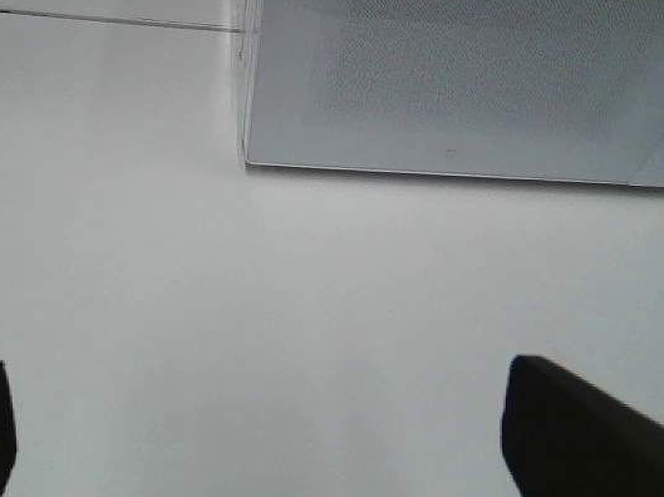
Input: Using the camera on the wrist, should the hand be nudged up or down to point right at the white microwave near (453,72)?
Output: up
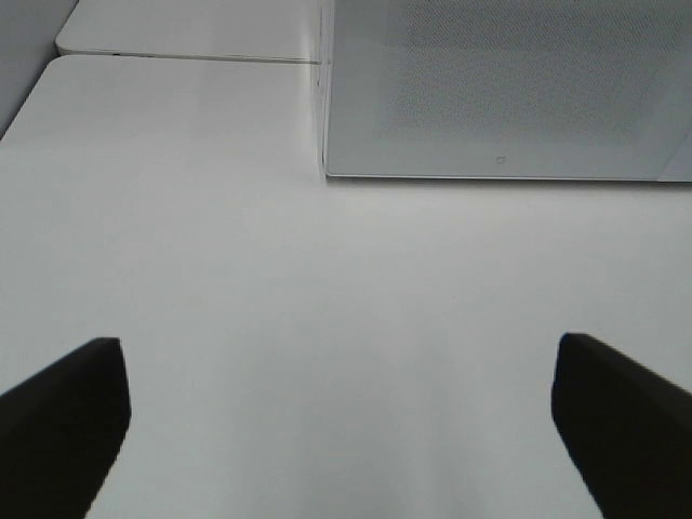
Input: Using the camera on the wrist, should the hand be nudged up or down to point right at the microwave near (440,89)?
Output: up
